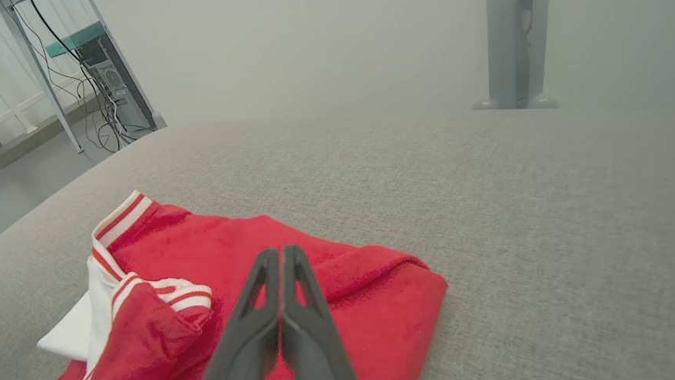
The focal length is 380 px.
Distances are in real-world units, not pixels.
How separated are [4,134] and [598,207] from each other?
233.7cm

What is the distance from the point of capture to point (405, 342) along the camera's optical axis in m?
0.161

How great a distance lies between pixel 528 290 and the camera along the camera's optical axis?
0.198 meters

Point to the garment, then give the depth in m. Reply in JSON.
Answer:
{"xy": [369, 288], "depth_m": 0.180}

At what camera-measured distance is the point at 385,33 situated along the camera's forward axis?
0.694 m

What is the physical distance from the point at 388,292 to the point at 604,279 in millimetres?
102

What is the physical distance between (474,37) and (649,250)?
50.6 cm

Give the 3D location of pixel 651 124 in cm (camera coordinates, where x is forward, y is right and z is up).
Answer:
(30.5, 22.1, 4.6)

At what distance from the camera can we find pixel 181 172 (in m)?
0.439

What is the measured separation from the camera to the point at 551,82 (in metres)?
0.621

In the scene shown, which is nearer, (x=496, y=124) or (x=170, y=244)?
(x=170, y=244)

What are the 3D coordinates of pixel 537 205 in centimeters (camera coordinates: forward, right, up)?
(25.3, 12.1, -1.0)

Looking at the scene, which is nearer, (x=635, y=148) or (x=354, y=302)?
(x=354, y=302)

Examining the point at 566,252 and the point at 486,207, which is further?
the point at 486,207

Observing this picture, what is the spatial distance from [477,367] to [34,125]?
7.714ft

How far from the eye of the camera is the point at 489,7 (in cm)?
60.3

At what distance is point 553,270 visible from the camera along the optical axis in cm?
20.5

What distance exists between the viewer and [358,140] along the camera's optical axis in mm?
399
